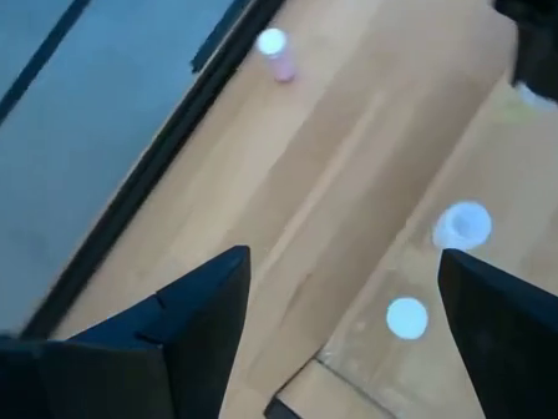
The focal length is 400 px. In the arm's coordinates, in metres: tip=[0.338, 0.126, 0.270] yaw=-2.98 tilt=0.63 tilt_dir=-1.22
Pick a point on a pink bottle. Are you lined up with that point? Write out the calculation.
Pink bottle: at (272, 40)
Going straight down, the gripper lands at: (364, 295)
Offset right in the picture ~ -0.075 m
Offset up in the picture ~ 0.233 m
Picture right, in the arm's axes = (cos(yaw), sin(yaw)) = (cos(-2.98), sin(-2.98)) = (-0.987, -0.161)
Picture up, in the arm's axes = (-sin(yaw), cos(yaw)) = (0.161, -0.987)
Move = offset right * picture right + offset up * picture up = -0.075 * (-0.987, -0.161) + 0.233 * (0.161, -0.987) = (0.112, -0.218) m
Target = tip + move = (0.338, 0.126) + (0.112, -0.218) = (0.450, -0.092) m
Distance to move = sqrt(0.112**2 + (-0.218)**2) = 0.245 m
Lined up (within 0.02 m)? 0.245 >= 0.02, so no
